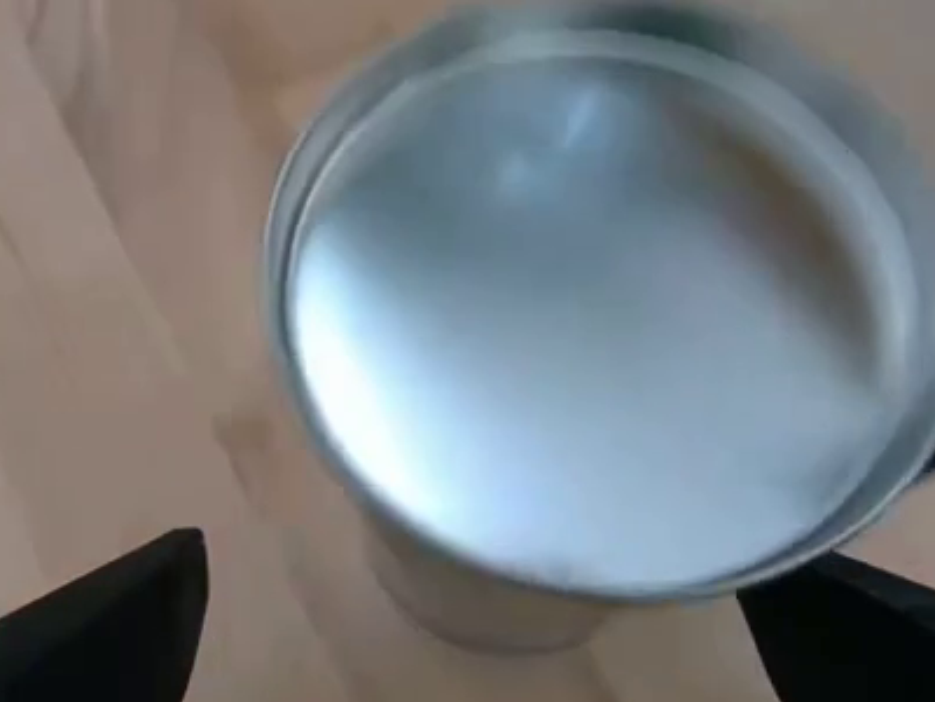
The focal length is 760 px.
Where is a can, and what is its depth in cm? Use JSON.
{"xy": [618, 272], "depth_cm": 7.9}
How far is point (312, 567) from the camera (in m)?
0.16
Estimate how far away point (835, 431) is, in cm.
7.4
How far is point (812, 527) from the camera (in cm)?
7.2
